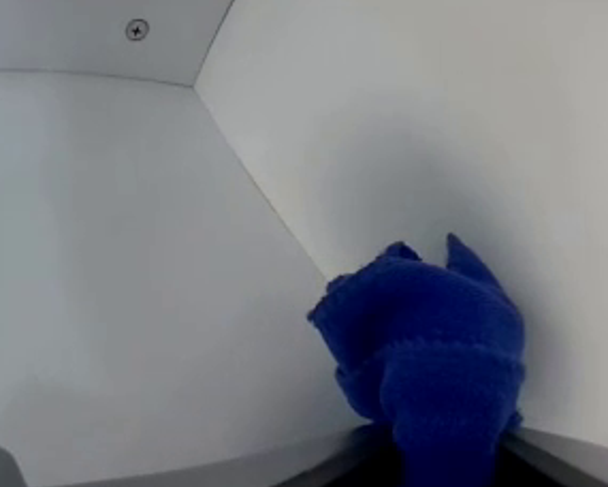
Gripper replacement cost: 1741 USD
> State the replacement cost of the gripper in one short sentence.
The gripper's replacement cost is 1741 USD.
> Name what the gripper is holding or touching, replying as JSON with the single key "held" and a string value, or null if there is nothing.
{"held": "blue cloth"}
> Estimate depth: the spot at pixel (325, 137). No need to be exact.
173 mm
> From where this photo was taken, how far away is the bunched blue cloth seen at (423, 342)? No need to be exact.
78 mm
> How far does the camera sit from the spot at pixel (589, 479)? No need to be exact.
39 mm
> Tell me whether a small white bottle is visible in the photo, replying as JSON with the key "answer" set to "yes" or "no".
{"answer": "no"}
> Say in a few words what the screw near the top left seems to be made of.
Metal
